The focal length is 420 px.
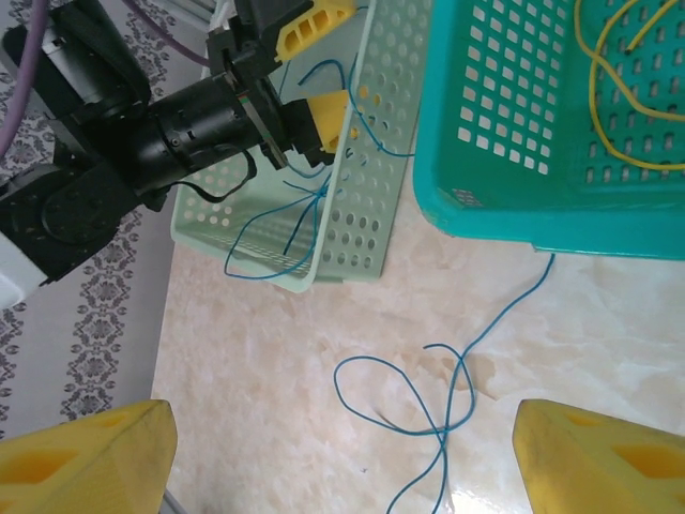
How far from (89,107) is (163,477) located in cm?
25.1

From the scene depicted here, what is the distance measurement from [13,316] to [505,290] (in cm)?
63.6

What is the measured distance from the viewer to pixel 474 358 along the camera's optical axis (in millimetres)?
285

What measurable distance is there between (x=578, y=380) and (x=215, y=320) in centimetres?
41.9

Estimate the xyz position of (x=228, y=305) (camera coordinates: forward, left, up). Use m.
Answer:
(0.518, 0.140, -0.054)

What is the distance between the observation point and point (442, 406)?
0.297m

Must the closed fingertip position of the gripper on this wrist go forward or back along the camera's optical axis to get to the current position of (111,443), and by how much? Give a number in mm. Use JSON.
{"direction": "back", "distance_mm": 22}

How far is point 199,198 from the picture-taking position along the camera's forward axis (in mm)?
474

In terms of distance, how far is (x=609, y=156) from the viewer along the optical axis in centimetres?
23.7

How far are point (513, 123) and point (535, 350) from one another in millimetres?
136

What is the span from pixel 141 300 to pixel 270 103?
521mm

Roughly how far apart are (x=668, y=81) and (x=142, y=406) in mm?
282

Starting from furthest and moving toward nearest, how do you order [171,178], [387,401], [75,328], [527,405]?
[75,328]
[387,401]
[171,178]
[527,405]

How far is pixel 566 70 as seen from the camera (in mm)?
251

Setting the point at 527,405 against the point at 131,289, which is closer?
the point at 527,405

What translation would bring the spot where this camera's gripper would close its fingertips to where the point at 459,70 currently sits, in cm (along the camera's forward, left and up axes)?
(11.3, -5.7, 13.0)

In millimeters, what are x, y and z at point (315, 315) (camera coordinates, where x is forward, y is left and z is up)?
(404, 26, -51)

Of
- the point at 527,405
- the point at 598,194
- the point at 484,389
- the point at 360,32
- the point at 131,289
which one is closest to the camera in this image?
the point at 527,405

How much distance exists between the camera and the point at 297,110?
0.333 m

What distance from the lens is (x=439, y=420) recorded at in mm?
297

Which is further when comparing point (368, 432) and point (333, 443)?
point (333, 443)

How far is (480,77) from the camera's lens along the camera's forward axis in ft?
0.703

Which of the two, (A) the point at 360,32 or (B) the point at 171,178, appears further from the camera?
(A) the point at 360,32

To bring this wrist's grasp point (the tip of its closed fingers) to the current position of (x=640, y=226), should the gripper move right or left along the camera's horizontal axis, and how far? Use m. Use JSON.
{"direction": "right", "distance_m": 0.098}

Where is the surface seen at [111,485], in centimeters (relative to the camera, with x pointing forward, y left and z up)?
(7.1, 3.9, -3.8)

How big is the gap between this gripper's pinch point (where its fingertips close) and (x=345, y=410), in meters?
0.284

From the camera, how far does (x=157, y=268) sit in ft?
2.298
